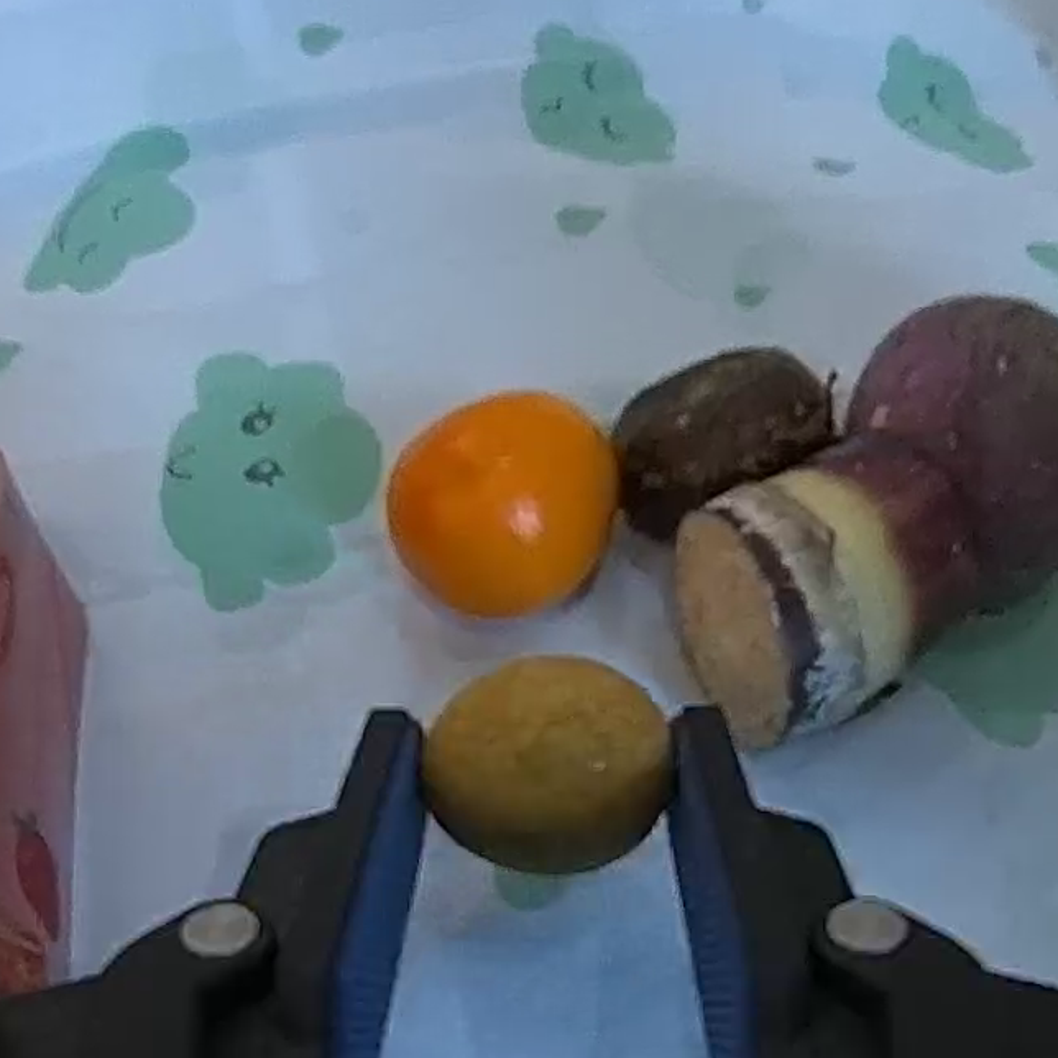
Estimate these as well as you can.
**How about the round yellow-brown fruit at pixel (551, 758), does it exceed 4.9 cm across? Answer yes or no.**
no

